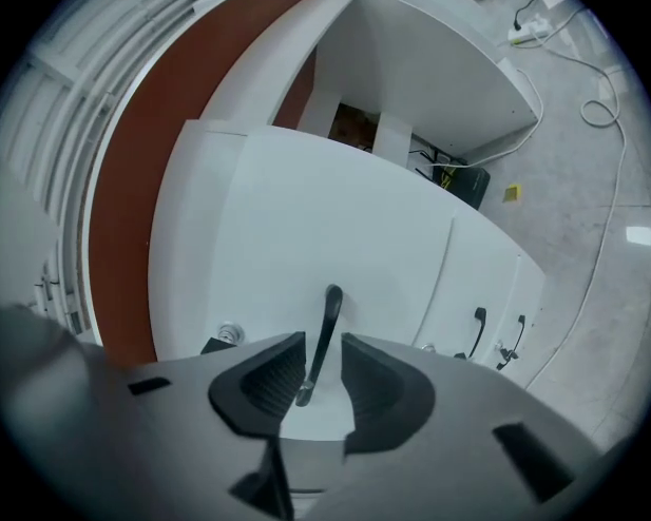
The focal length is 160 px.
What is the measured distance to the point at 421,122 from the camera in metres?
0.430

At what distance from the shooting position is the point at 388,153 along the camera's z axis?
48.9 cm

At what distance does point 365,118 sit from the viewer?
1.758ft

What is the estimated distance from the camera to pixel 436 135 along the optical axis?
459 millimetres

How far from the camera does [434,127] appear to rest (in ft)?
1.393

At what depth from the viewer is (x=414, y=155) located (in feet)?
1.800
